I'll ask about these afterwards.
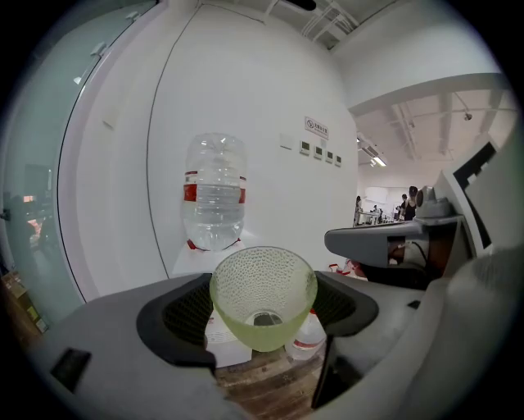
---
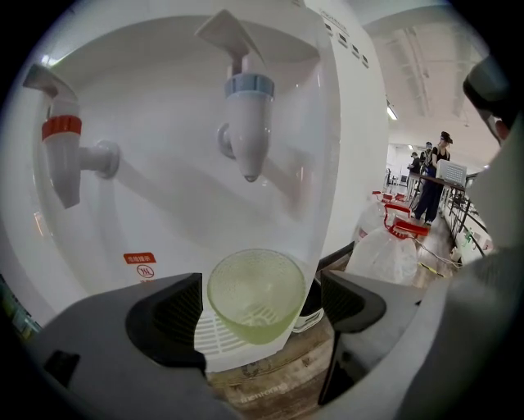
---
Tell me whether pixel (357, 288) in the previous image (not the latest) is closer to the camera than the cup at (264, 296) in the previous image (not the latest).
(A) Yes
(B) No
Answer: A
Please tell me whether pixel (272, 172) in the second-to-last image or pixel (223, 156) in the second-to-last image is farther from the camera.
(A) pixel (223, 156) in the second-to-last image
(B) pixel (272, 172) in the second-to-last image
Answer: B
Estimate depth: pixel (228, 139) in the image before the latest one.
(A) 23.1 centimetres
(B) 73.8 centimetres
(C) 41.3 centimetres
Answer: C
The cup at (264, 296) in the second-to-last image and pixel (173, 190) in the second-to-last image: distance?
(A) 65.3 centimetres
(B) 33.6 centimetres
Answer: A
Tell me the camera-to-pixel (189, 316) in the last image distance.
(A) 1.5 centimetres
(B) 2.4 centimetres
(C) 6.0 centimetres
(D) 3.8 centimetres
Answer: C
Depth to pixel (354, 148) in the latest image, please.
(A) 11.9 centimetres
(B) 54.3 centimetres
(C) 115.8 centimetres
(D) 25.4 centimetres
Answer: B
